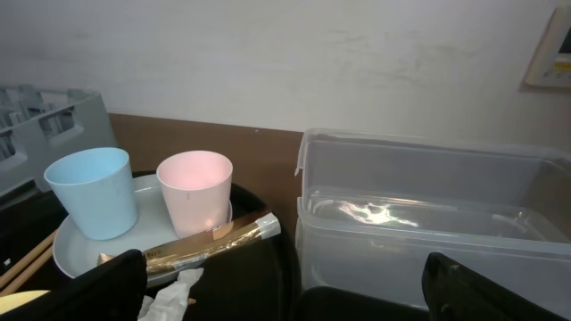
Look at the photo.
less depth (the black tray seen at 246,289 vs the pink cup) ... the black tray
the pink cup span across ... 6.9 cm
